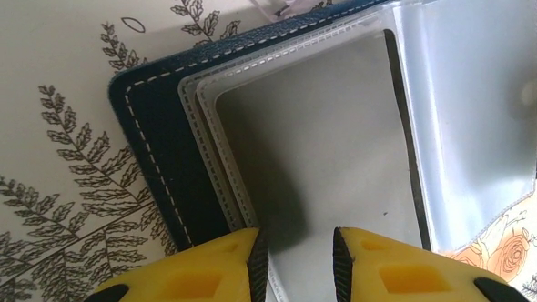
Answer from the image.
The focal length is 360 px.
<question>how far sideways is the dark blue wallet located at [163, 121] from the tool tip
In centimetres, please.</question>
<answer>3.1 centimetres left</answer>
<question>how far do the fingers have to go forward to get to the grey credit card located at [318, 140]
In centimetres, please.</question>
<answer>1.4 centimetres</answer>
